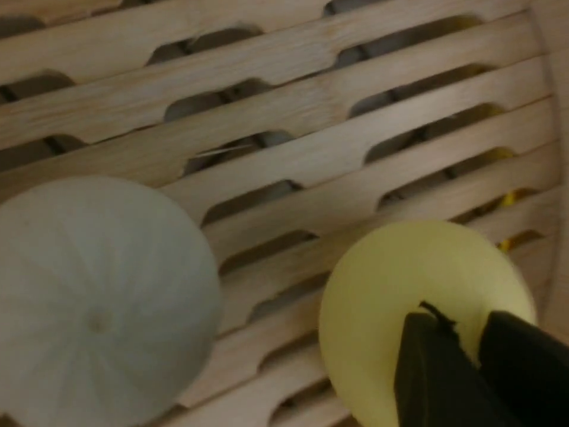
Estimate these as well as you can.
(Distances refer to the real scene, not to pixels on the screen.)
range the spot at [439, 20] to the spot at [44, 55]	11.6 cm
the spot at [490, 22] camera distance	17.0 cm
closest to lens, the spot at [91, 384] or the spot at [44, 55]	The spot at [91, 384]
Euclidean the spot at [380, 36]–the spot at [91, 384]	12.1 cm
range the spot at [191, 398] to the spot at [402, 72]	10.9 cm
